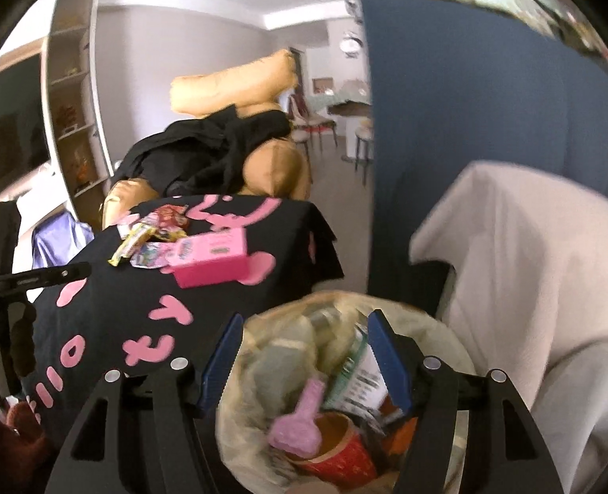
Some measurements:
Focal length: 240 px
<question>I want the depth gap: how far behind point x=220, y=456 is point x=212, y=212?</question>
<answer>15.2 inches</answer>
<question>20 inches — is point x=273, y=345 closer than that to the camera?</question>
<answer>Yes</answer>
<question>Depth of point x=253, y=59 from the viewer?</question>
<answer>123.6 inches</answer>
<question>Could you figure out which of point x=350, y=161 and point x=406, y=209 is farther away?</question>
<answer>Point x=350, y=161</answer>
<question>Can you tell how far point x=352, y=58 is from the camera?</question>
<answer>125.7 inches</answer>
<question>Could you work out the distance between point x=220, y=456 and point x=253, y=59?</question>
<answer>178.5 inches</answer>
